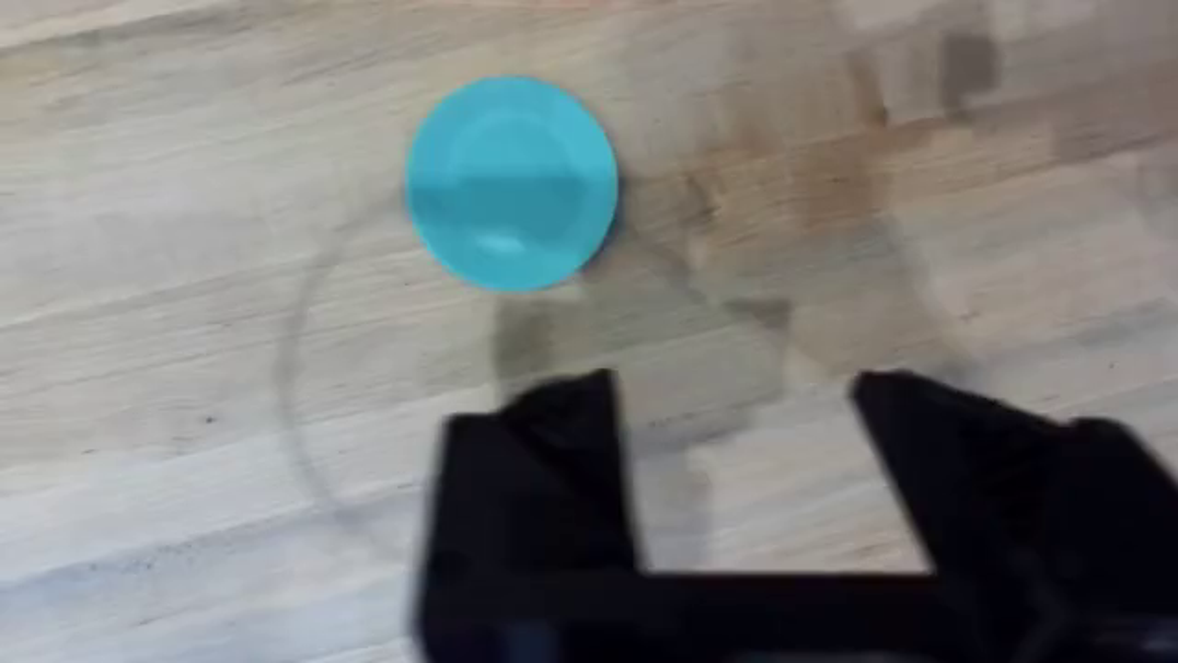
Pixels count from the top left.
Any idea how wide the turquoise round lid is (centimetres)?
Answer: 12
